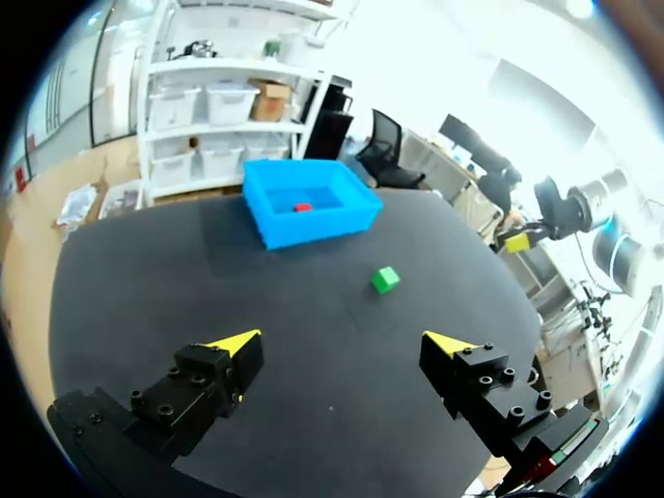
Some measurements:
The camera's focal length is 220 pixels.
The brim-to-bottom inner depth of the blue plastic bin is 6.7 centimetres.
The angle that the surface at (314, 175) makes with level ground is 86°.
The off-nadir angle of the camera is 48°.
